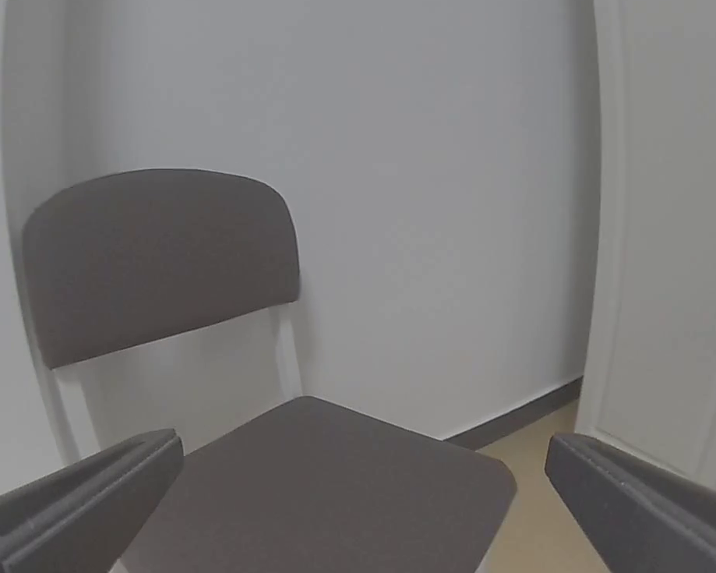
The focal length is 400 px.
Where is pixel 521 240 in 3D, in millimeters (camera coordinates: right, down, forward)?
(436, -116, 1021)

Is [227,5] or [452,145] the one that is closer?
[227,5]

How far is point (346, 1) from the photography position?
674mm

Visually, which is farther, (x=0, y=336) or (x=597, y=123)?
(x=597, y=123)

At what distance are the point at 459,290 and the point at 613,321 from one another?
1.247ft

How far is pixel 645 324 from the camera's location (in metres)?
0.776

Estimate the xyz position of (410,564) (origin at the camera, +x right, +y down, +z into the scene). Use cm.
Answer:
(4.9, 26.6, 34.5)

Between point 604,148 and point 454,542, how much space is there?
0.833m

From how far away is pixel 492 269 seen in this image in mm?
996

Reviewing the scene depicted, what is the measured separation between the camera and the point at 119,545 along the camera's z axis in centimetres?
7.0

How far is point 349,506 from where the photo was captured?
42.4cm

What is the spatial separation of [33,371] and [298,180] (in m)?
0.530

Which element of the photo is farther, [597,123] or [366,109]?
[597,123]

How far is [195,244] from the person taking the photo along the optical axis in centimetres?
49.0

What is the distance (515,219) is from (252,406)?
2.539 feet

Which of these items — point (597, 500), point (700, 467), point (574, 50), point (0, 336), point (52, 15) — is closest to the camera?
point (597, 500)

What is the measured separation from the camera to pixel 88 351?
39.2cm

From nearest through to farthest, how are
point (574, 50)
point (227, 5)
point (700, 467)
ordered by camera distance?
point (227, 5) < point (700, 467) < point (574, 50)

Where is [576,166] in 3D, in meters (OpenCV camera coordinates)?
(0.652, -0.343, 1.065)

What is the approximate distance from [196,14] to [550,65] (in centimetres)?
90.7

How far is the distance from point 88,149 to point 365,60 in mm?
542

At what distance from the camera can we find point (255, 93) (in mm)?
655

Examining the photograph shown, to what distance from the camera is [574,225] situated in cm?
111.3
